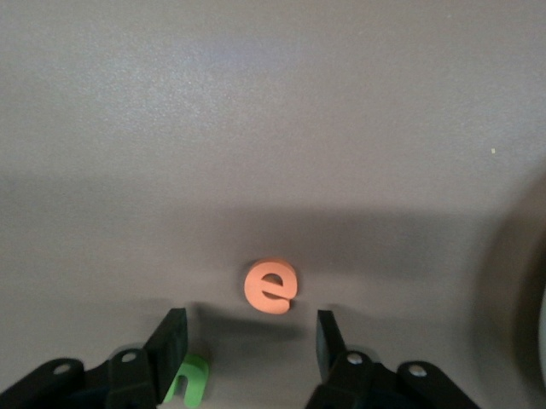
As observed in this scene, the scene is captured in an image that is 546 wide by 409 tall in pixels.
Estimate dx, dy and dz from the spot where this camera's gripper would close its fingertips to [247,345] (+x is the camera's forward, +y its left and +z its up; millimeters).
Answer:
(7, 3, -13)

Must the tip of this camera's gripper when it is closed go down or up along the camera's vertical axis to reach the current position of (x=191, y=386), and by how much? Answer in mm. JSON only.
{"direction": "down", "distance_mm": 32}

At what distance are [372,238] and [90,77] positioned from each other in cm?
15.7

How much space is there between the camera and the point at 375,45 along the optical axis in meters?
0.153

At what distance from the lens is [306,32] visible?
152 millimetres

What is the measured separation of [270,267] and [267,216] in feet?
0.080

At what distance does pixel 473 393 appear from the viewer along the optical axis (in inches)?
6.70

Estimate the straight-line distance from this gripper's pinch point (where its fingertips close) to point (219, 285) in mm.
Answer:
26

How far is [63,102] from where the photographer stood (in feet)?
0.516

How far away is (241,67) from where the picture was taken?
155mm

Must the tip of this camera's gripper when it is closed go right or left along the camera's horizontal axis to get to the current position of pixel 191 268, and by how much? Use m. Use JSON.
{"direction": "left", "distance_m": 0.031}

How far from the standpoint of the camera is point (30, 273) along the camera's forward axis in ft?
0.548

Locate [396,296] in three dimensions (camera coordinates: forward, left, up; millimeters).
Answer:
(166, -61, -46)

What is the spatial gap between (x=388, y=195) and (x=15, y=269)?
19.2 centimetres

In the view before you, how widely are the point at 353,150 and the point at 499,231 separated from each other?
0.272ft

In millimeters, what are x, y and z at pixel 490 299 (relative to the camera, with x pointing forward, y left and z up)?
(165, -109, -47)

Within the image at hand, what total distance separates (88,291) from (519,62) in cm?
23.8

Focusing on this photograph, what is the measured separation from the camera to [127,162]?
160 mm

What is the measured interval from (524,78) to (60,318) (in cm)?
25.8

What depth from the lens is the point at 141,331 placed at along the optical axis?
17.0cm

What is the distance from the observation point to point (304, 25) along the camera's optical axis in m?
0.152

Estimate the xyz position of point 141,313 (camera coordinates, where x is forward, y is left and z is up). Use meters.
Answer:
(0.169, 0.069, -0.056)
